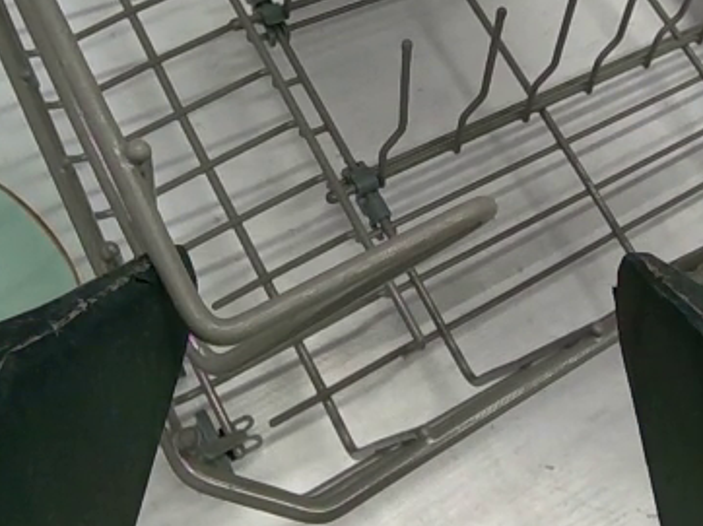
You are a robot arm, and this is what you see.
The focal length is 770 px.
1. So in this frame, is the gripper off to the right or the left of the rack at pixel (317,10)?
Right
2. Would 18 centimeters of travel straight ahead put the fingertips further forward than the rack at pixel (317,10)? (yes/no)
No
